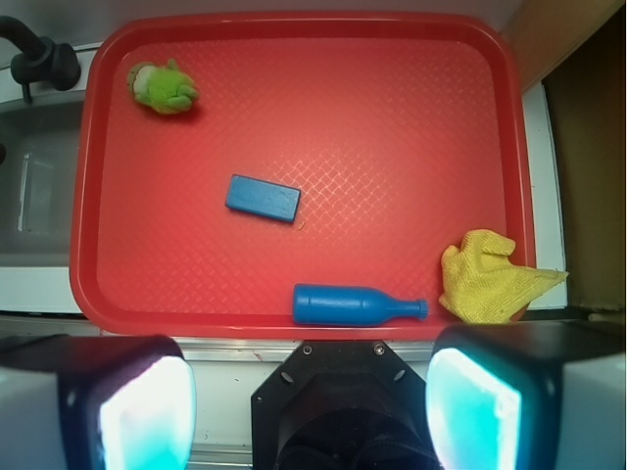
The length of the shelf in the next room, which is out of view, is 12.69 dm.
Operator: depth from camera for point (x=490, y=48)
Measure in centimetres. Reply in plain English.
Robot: Point (x=490, y=48) sits about 32.2 cm away.
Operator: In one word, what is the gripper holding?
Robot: Nothing
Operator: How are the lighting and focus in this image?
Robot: The scene is evenly lit and mostly clear, with bright cyan-white glare on the gripper's fingers at the bottom.
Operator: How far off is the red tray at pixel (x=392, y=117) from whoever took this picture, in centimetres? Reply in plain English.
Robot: I'd say 33.3 cm.
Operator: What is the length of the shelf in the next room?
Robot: The shelf in the next room is 12.69 dm long.
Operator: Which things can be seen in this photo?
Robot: A tray with a green plush toy, a blue block, a blue bottle and a yellow cloth, next to a sink with a dark faucet.
